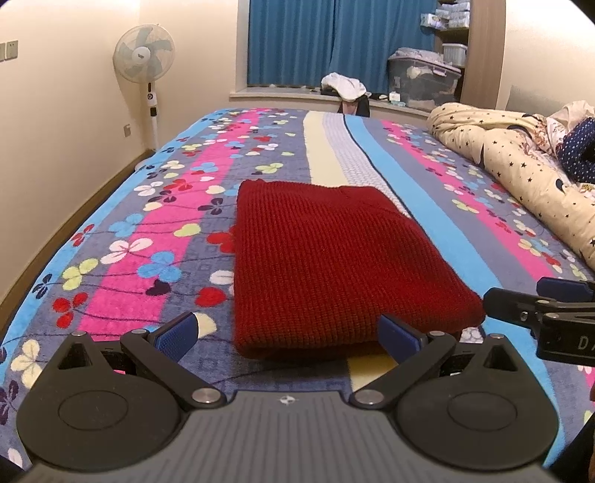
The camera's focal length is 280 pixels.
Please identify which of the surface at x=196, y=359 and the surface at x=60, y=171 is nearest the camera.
The surface at x=196, y=359

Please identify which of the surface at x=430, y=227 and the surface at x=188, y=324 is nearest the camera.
The surface at x=188, y=324

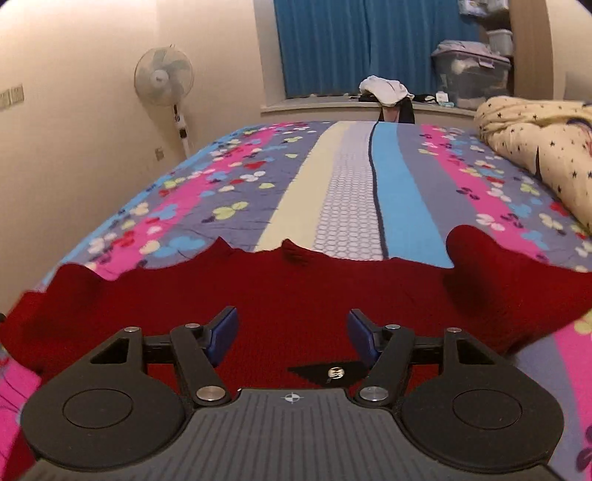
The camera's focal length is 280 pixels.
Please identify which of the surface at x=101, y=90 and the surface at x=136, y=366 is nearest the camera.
The surface at x=136, y=366

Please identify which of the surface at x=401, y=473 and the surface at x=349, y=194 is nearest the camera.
The surface at x=401, y=473

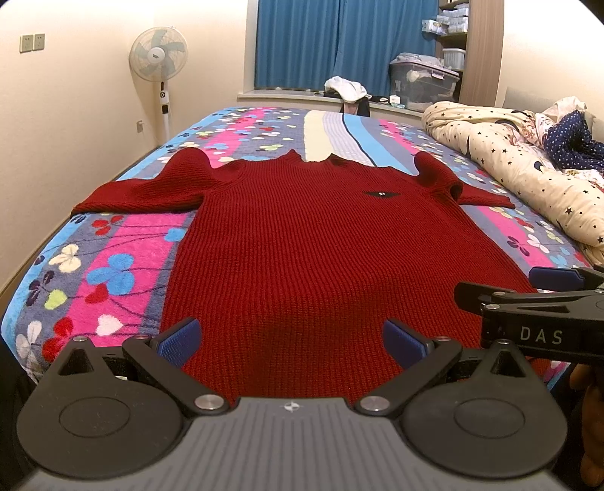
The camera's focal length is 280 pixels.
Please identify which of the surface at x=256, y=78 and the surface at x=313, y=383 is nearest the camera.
The surface at x=313, y=383

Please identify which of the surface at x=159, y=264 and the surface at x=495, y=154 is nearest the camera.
The surface at x=159, y=264

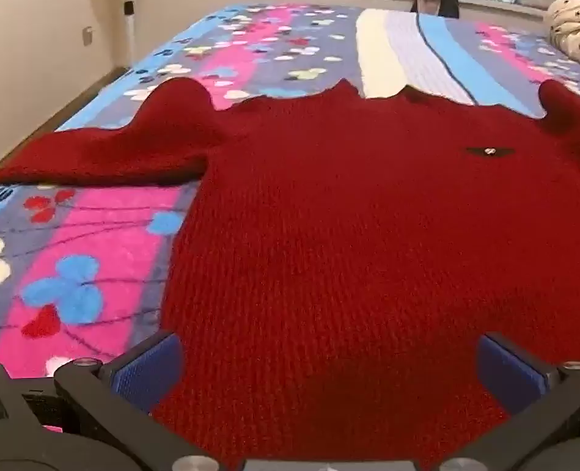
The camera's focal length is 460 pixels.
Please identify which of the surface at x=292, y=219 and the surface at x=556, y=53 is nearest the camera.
The surface at x=292, y=219

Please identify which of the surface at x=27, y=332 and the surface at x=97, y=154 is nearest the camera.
The surface at x=27, y=332

